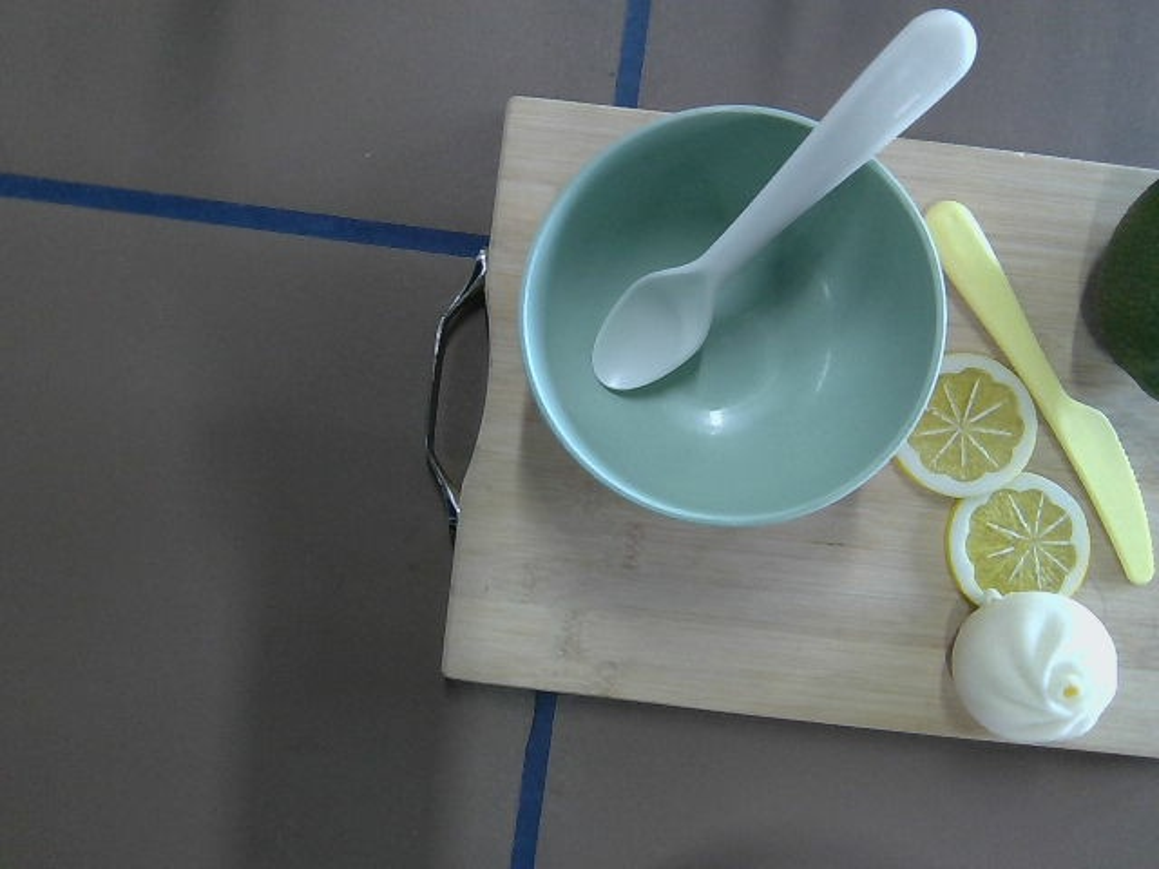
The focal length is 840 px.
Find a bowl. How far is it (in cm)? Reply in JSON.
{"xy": [779, 397], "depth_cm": 31.6}
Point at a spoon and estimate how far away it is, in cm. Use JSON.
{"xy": [797, 163], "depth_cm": 26.9}
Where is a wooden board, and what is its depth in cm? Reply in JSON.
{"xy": [600, 636], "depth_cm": 34.2}
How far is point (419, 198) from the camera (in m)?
0.35
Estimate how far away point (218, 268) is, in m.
0.35
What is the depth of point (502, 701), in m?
0.35
